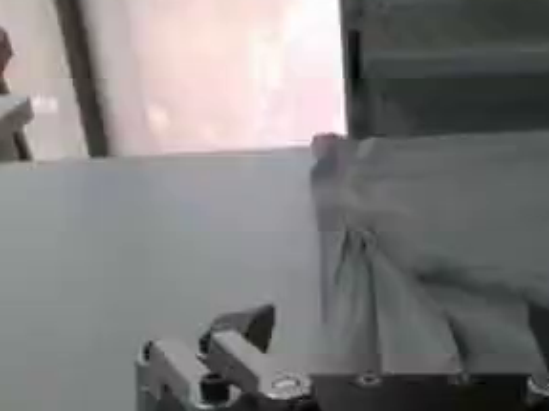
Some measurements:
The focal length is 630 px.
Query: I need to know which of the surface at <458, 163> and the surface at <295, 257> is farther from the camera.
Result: The surface at <458, 163>.
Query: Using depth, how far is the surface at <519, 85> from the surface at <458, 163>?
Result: 102.2 cm.
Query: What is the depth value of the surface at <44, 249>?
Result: 39.7 cm.
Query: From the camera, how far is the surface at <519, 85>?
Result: 134.4 cm.
